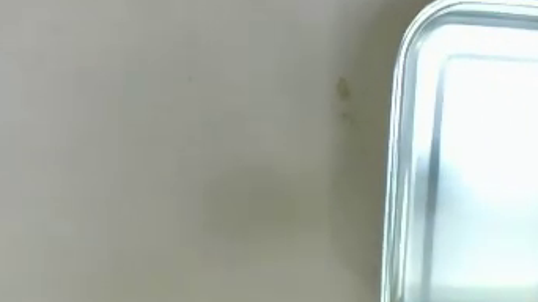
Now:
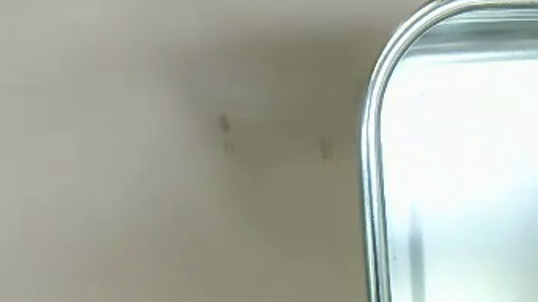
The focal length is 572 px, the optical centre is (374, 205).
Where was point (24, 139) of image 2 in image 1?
[92, 93]
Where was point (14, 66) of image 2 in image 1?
[80, 6]
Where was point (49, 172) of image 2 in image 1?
[122, 134]
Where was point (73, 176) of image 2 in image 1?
[151, 141]
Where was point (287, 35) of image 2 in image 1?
out of view
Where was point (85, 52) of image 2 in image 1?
out of view
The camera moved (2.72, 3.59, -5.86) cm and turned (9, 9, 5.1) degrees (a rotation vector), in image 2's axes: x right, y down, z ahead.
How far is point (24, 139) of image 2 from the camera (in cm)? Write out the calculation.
In image 1: (92, 93)
Lens distortion: too large to triangulate
Depth ≈ 28.6 cm
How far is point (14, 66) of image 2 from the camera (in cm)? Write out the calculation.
In image 1: (80, 6)
Lens distortion: too large to triangulate
Depth ≈ 27.8 cm
